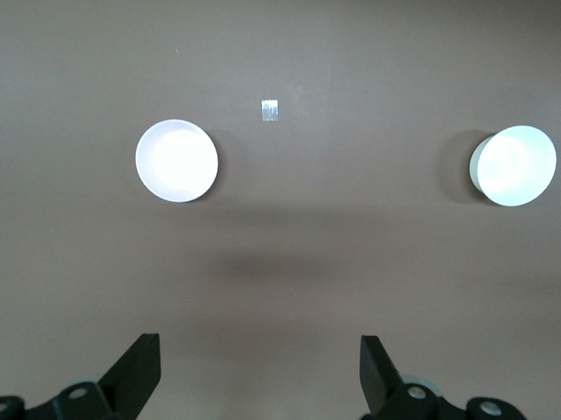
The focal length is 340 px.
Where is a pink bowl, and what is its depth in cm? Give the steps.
Position in the image: (175, 160)
Opposite edges: (146, 130), (207, 191)
Span in the image = sqrt((207 - 146)**2 + (191 - 130)**2) = 86 px
Real span ~ 12.6 cm
Depth = focal length * real span / span in the image = 340 * 12.6 / 86 = 49.8 cm
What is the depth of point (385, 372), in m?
0.117
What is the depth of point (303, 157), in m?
0.539
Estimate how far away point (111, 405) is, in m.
0.108
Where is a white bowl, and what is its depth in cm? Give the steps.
Position in the image: (513, 165)
Opposite edges: (498, 133), (531, 200)
Span in the image = sqrt((531 - 498)**2 + (200 - 133)**2) = 75 px
Real span ~ 11.8 cm
Depth = focal length * real span / span in the image = 340 * 11.8 / 75 = 53.5 cm
